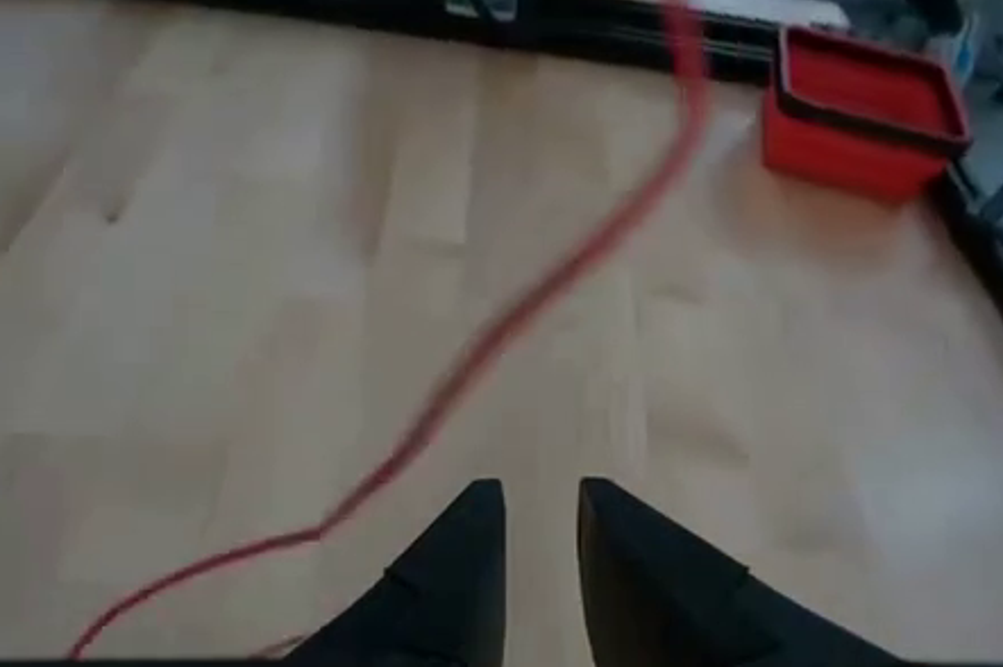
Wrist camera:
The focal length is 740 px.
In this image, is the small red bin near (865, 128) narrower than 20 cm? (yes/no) Yes
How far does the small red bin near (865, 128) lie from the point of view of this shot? Approximately 42.3 cm
